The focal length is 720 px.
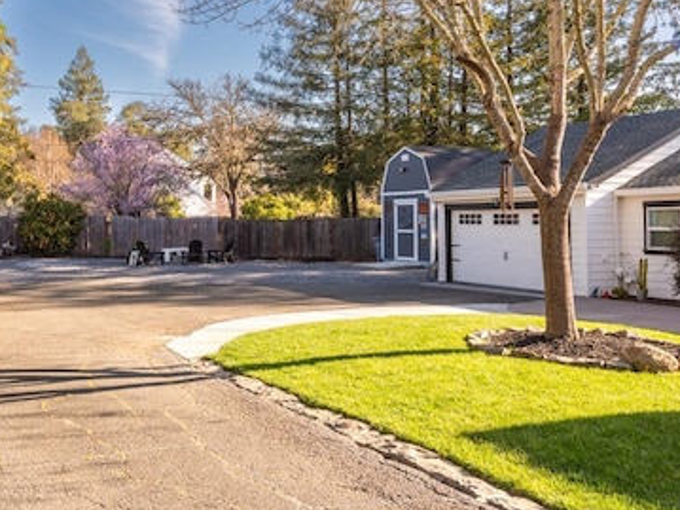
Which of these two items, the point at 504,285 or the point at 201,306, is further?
the point at 504,285

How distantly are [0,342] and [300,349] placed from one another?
161 inches

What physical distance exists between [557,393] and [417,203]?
64.0 feet

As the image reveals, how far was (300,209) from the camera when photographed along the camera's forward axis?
38107 millimetres

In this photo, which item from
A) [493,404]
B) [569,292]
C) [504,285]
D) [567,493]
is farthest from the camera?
[504,285]

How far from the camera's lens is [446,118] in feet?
106

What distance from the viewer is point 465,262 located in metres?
19.0

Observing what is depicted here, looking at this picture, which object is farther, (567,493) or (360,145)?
(360,145)

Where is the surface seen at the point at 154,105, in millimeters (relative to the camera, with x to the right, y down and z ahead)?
(-9371, -7551, 35677)

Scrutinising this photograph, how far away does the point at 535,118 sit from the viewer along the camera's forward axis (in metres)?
30.6

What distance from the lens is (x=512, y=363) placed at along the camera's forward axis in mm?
7721

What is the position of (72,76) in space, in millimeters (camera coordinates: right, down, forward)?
(-22281, -14851, 58687)

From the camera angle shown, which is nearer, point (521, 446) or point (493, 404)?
point (521, 446)

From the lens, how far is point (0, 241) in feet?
104

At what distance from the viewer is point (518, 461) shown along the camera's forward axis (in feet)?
15.5

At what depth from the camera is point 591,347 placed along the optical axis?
26.7 feet

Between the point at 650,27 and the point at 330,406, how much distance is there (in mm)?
6404

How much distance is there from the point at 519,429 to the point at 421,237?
20638 millimetres

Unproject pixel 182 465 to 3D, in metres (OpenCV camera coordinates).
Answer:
(-1.04, 1.39, 4.76)

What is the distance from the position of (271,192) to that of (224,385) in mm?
28644

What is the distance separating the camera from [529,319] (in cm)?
1122

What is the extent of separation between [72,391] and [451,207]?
14.2 metres

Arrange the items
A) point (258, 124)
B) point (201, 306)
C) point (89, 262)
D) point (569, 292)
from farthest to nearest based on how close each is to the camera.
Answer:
point (258, 124) → point (89, 262) → point (201, 306) → point (569, 292)
